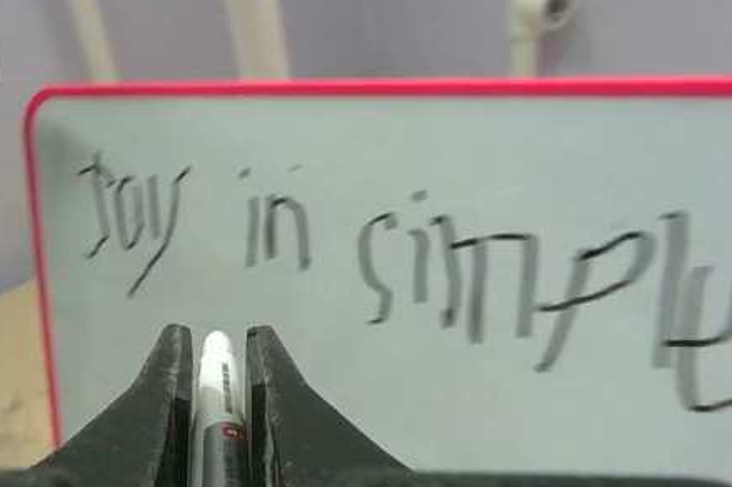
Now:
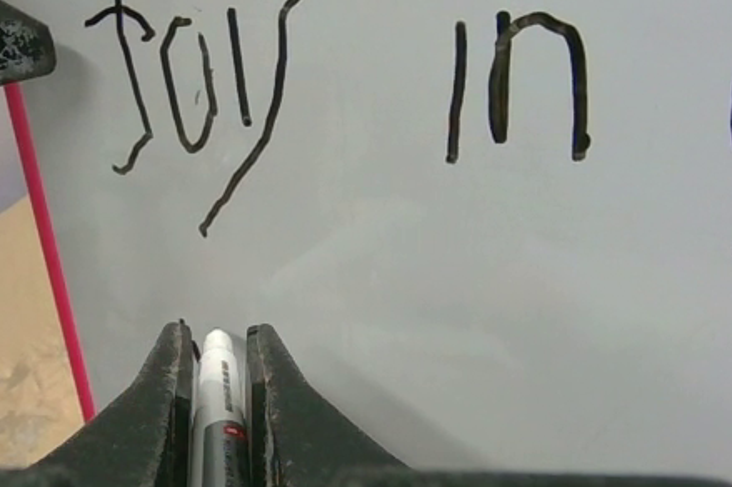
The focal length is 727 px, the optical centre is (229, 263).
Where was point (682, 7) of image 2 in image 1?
[340, 203]
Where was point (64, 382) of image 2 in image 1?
[45, 414]
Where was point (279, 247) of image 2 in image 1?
[170, 307]
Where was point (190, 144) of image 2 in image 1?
[126, 244]
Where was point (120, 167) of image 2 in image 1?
[88, 254]
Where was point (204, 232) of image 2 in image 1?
[130, 296]
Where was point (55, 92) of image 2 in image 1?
[54, 207]
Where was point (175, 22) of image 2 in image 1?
[125, 178]
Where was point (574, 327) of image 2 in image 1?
[309, 360]
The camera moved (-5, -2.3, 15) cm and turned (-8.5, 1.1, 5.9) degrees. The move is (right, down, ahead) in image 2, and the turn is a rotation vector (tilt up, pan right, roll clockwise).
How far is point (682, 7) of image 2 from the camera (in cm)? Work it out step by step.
Same point in image 1: (340, 203)
Lens distortion: small
Corrected for the turn = (340, 203) rotated by (8.5, -1.1, -5.9) degrees = (316, 82)
Shift in x = 316 − 682 = -366 px
Pixels from centre = 316 − 229 = 87 px
Depth = (focal length × move right − pixels from centre × move ahead) ÷ shift = (727 × (-5) − 87 × 15) ÷ (-366) = (-3635 − 1305) ÷ (-366) = -4940 ÷ (-366) = 13.5 cm
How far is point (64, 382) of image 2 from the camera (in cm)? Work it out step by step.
Same point in image 1: (45, 414)
Lens distortion: small
Corrected for the turn = (45, 414) rotated by (8.5, -1.1, -5.9) degrees = (45, 323)
Shift in y = 323 − 382 = -59 px
Pixels from centre = 323 − 263 = 60 px
Depth = (focal length × move down − pixels from centre × move ahead) ÷ shift = (727 × (-2.3) − 60 × 15) ÷ (-59) = (-1672.1 − 900) ÷ (-59) = -2572.1 ÷ (-59) = 43.6 cm
